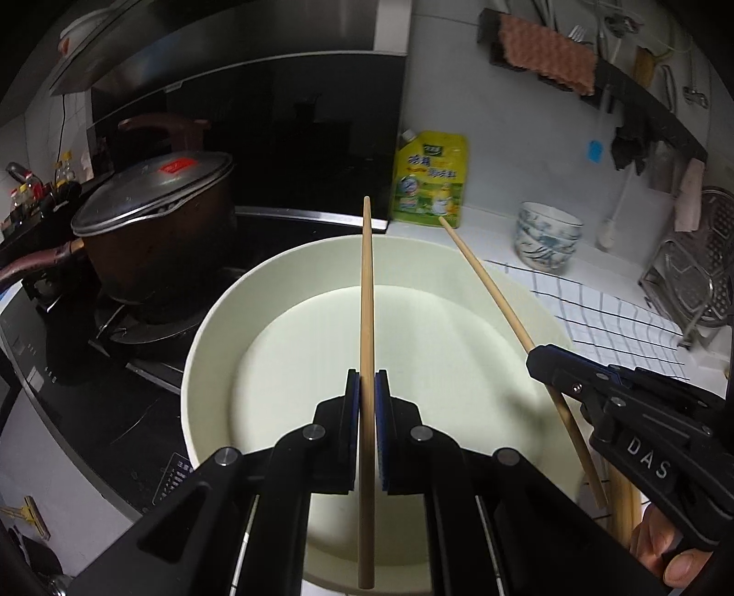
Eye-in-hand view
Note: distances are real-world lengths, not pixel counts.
pixel column 127, row 326 to pixel column 329, row 359 dist ... 217 millimeters.
depth reading for pixel column 329, row 359 ... 232 millimeters.
lens-to-pixel column 151, row 431 distance ... 179 millimeters.
depth reading for pixel column 412, row 201 ... 474 millimeters.
pixel column 508, row 336 distance from viewpoint ... 258 millimeters.
pixel column 194, row 258 z-depth ... 219 millimeters.
